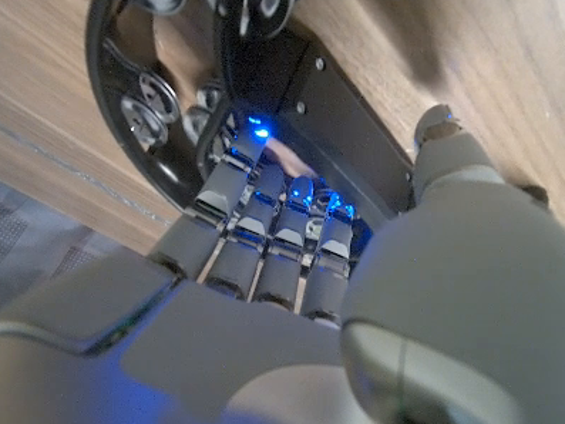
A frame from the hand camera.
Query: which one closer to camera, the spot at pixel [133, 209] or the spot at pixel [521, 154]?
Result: the spot at pixel [521, 154]
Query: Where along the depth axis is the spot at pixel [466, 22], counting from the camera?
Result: about 112 millimetres
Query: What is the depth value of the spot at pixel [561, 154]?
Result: about 137 millimetres
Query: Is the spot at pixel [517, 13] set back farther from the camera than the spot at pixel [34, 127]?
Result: no
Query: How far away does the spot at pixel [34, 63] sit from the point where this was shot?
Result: about 236 millimetres
